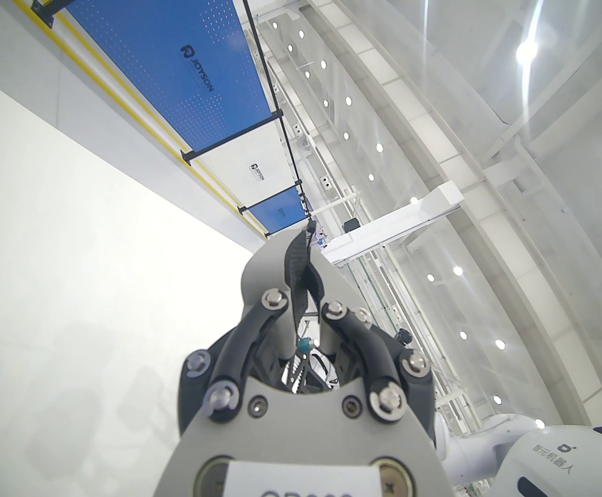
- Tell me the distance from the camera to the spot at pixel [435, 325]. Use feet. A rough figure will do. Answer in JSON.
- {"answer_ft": 18}
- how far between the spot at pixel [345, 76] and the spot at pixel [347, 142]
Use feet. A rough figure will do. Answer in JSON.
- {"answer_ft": 5}
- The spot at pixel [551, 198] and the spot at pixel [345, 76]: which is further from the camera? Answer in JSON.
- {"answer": "spot at pixel [345, 76]"}
